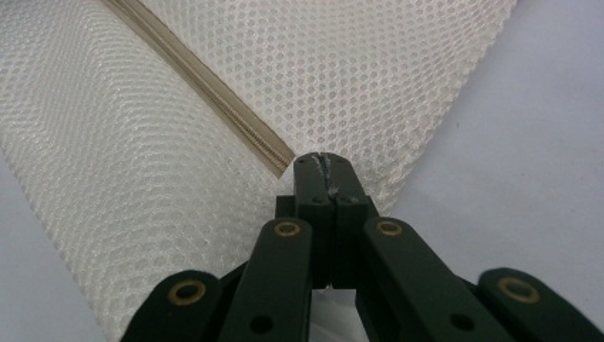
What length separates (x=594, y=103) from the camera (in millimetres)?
115

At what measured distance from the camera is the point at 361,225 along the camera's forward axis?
74mm

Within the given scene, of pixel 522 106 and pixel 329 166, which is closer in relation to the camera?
pixel 329 166

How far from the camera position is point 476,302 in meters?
0.050

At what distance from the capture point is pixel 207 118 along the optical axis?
113mm

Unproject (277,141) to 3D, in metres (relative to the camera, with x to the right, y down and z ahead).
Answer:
(-0.008, -0.010, 0.106)

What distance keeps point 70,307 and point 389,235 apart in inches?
4.69

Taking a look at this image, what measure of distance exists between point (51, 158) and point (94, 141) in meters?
0.018

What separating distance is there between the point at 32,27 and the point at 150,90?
0.097 metres

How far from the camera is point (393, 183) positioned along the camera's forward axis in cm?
9.6

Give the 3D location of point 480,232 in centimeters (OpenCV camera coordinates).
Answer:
(6.1, 2.1, 10.4)

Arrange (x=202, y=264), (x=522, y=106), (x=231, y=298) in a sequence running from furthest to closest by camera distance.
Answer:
(x=522, y=106) > (x=202, y=264) > (x=231, y=298)

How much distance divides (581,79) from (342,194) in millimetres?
114

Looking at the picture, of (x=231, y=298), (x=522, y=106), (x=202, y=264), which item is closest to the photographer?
(x=231, y=298)

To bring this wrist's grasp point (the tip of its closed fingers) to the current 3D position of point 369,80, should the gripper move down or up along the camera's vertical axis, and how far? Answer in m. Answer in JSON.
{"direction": "up", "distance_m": 0.041}

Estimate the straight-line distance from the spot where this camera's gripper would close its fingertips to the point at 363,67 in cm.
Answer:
5.0

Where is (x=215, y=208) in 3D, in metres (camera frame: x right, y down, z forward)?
(-0.026, 0.012, 0.096)

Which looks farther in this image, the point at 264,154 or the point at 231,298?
the point at 264,154

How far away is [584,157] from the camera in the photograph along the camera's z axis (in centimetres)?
10.9

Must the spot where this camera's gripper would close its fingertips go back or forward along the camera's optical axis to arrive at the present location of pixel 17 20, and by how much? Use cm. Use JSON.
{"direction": "forward", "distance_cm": 4.6}

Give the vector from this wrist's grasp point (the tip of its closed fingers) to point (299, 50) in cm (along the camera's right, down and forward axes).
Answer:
(-0.9, -5.9, 1.7)

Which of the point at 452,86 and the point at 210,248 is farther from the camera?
the point at 452,86

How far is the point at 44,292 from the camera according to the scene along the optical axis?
11.5 centimetres

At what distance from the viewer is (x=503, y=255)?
101 mm

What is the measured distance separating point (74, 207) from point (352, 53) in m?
0.118

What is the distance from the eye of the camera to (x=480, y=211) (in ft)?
0.350
